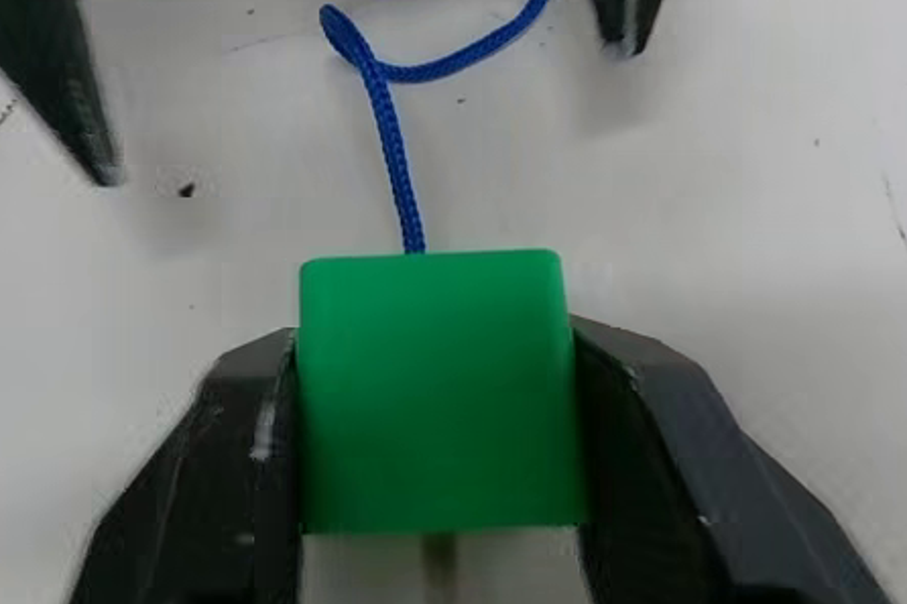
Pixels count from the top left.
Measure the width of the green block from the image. 2.8 cm.
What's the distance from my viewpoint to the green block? 8.3 cm.
